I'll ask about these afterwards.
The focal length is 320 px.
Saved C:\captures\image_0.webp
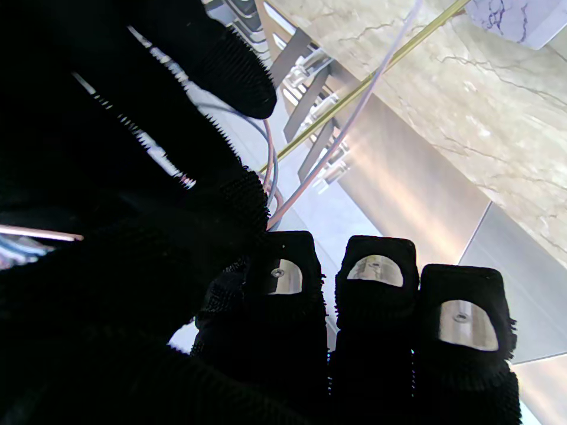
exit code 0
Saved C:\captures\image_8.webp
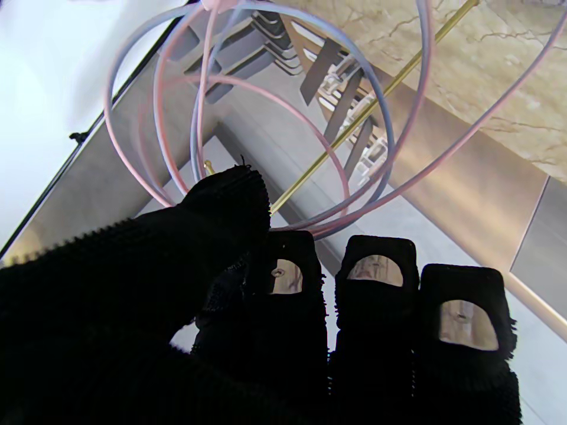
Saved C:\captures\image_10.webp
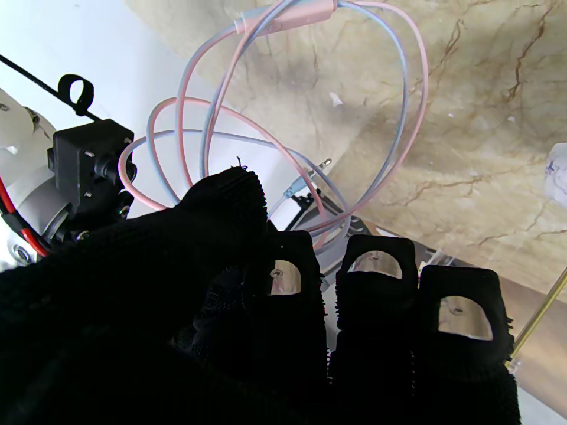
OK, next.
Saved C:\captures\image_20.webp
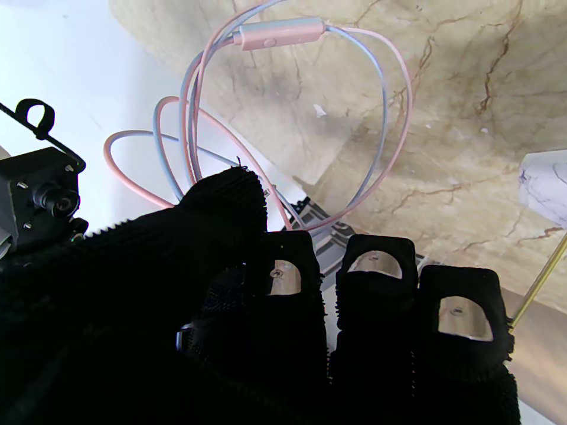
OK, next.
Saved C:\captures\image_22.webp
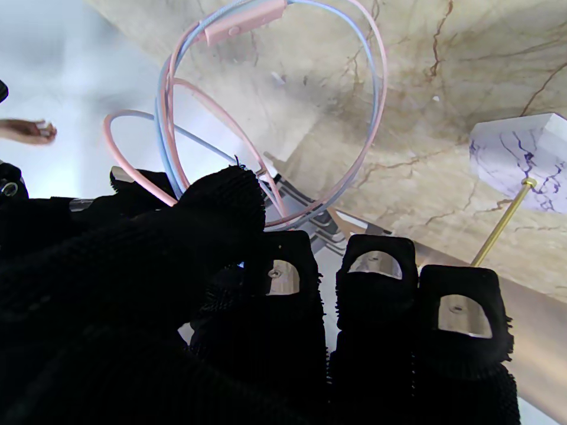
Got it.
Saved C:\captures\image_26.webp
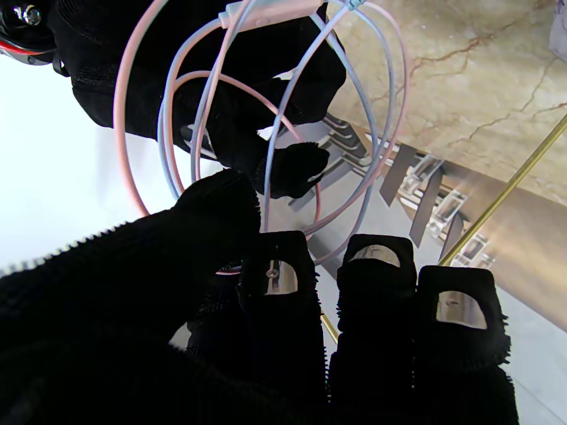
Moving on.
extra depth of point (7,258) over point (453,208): 965 mm.
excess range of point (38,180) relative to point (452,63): 1121 mm.
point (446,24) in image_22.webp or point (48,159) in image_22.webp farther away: Point (48,159) in image_22.webp.
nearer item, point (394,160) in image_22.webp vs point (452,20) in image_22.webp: Point (452,20) in image_22.webp.
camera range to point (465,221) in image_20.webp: 383 mm.
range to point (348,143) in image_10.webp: 475 mm.
